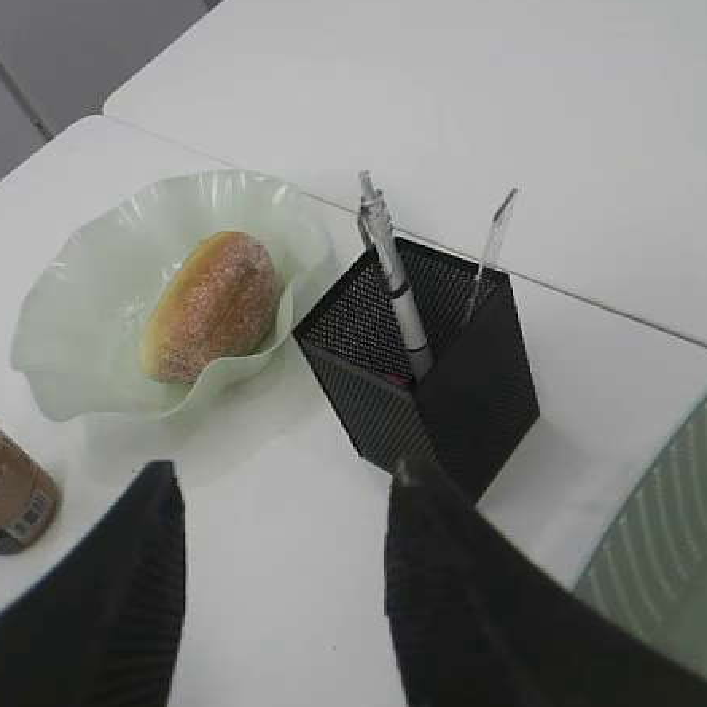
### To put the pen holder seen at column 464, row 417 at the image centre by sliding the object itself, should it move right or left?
Left

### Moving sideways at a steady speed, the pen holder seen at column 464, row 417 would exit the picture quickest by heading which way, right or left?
Right

